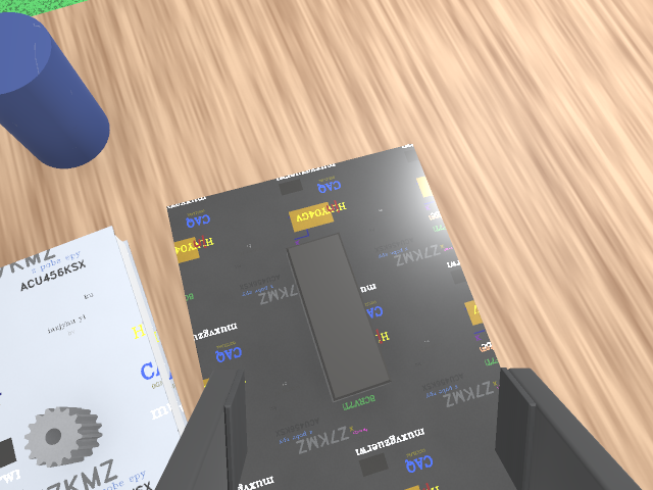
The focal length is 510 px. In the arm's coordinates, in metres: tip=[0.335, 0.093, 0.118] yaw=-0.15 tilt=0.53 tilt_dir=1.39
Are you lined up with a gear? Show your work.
Gear: pixel (71, 441)
Spot straight below the gripper: (346, 415)
Gap right in the picture ≈ -0.113 m
Gap up in the picture ≈ -0.010 m
Picture right, in the arm's axes = (cos(yaw), sin(yaw)) = (cos(-0.15), sin(-0.15)) = (0.989, -0.149)
Picture up, in the arm's axes = (-sin(yaw), cos(yaw)) = (0.149, 0.989)
Move = gap right × picture right + gap up × picture up = -0.113 × (0.989, -0.149) + (-0.010) × (0.149, 0.989) = (-0.113, 0.007) m
Target = tip + move = (0.335, 0.093) + (-0.113, 0.007) = (0.222, 0.100) m
Distance to move = √((-0.113)² + 0.007²) = 0.113 m
Lined up (within 0.02 m)? 0.113 ≥ 0.02, so no
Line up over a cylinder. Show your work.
Cylinder: pixel (46, 97)
Spot straight below the gripper: (346, 415)
Gap right in the picture ≈ -0.141 m
Gap up in the picture ≈ 0.142 m
Picture right, in the arm's axes = (cos(yaw), sin(yaw)) = (cos(-0.15), sin(-0.15)) = (0.989, -0.149)
Picture up, in the arm's axes = (-sin(yaw), cos(yaw)) = (0.149, 0.989)
Move = gap right × picture right + gap up × picture up = -0.141 × (0.989, -0.149) + 0.142 × (0.149, 0.989) = (-0.118, 0.161) m
Target = tip + move = (0.335, 0.093) + (-0.118, 0.161) = (0.217, 0.254) m
Distance to move = √((-0.118)² + 0.161²) = 0.200 m
Lined up already (within 0.02 m)? 0.200 ≥ 0.02, so no
